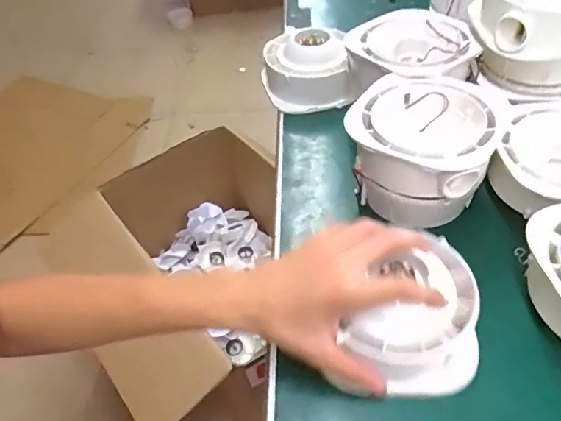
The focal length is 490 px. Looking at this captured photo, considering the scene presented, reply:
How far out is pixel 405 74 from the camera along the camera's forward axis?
0.531 meters

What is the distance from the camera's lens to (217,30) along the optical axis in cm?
248.6

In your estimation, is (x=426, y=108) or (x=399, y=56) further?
(x=399, y=56)

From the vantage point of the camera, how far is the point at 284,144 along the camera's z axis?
0.623 metres

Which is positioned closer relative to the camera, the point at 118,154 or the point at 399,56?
the point at 399,56

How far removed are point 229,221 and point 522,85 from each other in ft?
3.090

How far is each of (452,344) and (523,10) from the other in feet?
1.111

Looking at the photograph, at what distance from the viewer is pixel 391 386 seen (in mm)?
394

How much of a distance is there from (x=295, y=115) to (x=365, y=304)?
358 mm

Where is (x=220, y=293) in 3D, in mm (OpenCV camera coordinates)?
(-47, 64, 381)

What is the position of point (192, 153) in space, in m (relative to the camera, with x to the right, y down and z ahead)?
(-0.210, -0.136, 1.177)

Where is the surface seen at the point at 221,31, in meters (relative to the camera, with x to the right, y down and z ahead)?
(-0.298, -0.906, 2.497)

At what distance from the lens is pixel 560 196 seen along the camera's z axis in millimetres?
439

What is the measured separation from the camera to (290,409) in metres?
0.400

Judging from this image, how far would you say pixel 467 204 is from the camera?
0.521 meters

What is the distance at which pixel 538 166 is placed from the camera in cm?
50.3

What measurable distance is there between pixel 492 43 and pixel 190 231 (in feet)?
3.169

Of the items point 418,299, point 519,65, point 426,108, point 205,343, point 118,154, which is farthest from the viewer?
point 118,154

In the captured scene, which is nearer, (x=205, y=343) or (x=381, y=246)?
(x=381, y=246)

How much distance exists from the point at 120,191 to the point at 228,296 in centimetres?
82.7

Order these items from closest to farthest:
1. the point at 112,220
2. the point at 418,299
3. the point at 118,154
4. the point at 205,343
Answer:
the point at 418,299
the point at 205,343
the point at 112,220
the point at 118,154

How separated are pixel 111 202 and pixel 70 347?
30.24 inches

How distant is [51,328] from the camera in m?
0.391
